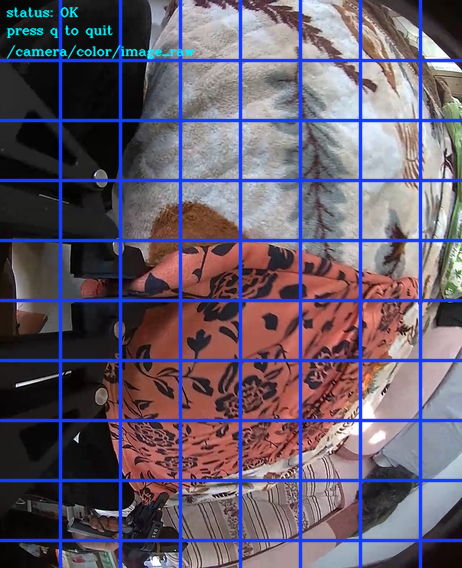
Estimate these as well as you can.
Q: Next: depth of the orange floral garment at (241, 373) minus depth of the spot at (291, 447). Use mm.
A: -168
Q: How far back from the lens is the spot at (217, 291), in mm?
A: 152
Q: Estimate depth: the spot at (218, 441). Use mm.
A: 242
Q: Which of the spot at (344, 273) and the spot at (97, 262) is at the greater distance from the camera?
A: spot at (344, 273)
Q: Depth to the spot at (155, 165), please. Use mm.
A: 124
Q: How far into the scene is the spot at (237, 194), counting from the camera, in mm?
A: 133
